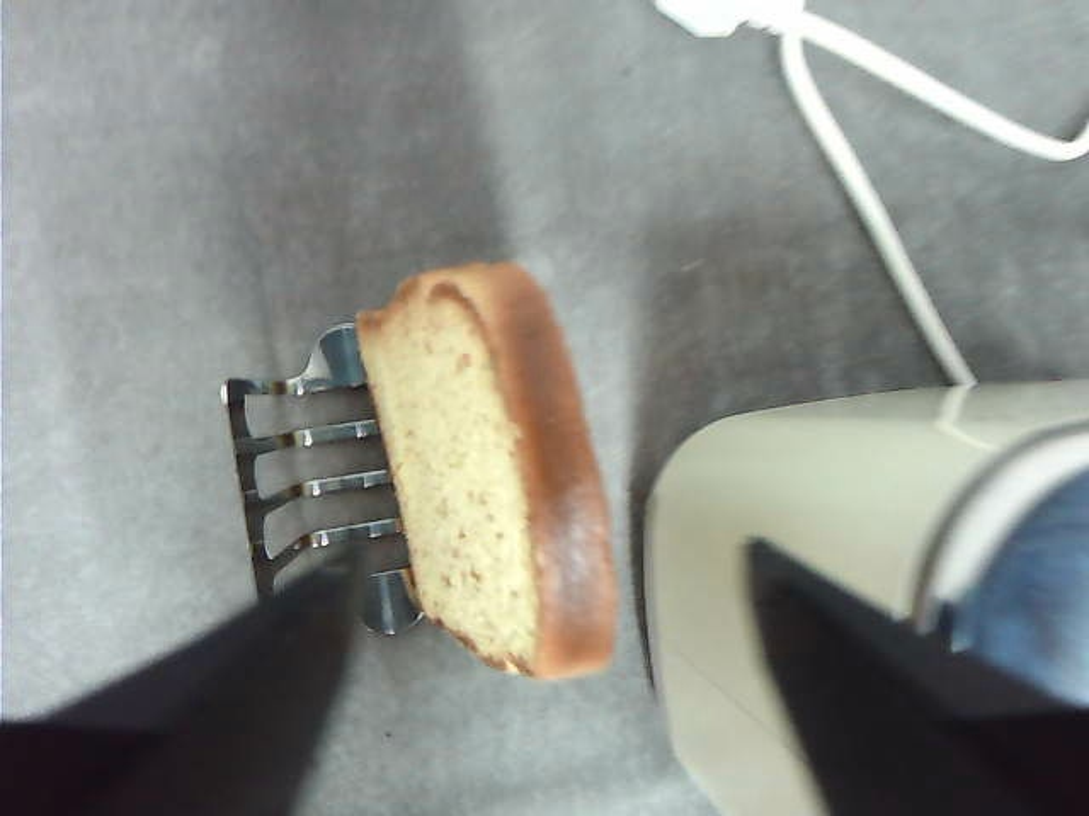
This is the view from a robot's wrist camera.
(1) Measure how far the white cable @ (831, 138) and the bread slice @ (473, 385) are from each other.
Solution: 236 mm
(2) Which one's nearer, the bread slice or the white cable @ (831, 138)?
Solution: the bread slice
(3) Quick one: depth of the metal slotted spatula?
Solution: 293 mm
